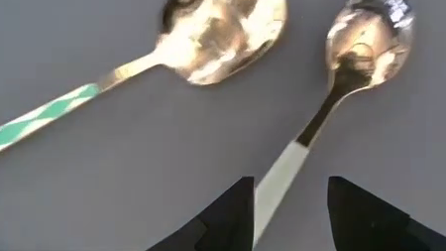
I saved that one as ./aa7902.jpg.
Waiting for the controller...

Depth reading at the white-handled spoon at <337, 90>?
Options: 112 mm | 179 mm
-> 112 mm
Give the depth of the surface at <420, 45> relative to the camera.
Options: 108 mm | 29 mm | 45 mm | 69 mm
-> 108 mm
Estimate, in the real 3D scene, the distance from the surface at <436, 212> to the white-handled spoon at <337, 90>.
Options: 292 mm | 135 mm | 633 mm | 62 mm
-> 62 mm
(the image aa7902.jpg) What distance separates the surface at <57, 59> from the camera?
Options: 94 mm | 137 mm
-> 137 mm
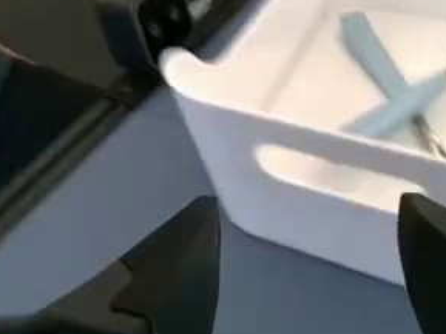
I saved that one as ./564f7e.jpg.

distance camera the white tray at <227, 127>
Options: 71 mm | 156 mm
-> 156 mm
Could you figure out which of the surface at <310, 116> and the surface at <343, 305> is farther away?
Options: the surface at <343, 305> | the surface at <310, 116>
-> the surface at <310, 116>
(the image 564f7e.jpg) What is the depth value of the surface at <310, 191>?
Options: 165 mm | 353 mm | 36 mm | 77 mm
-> 165 mm
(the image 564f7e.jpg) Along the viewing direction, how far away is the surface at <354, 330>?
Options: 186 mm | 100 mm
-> 186 mm
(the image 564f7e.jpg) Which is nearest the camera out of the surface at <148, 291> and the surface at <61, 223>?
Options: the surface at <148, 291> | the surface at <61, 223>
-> the surface at <148, 291>
